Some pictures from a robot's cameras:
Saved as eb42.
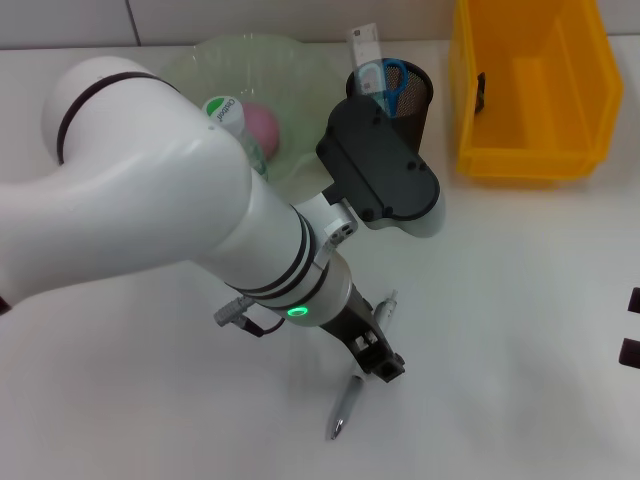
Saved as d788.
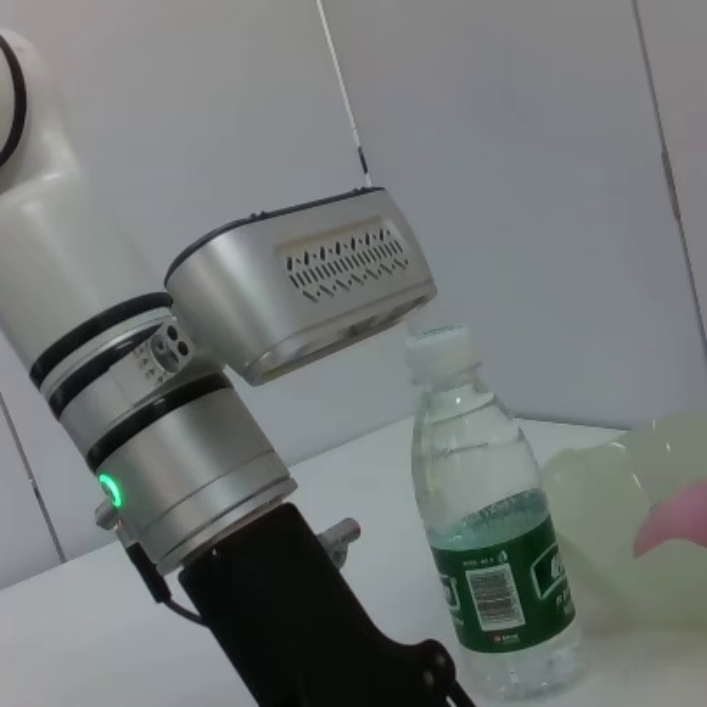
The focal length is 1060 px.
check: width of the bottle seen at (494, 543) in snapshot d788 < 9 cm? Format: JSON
{"result": true}

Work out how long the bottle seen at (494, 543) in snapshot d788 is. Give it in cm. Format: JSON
{"result_cm": 17.8}

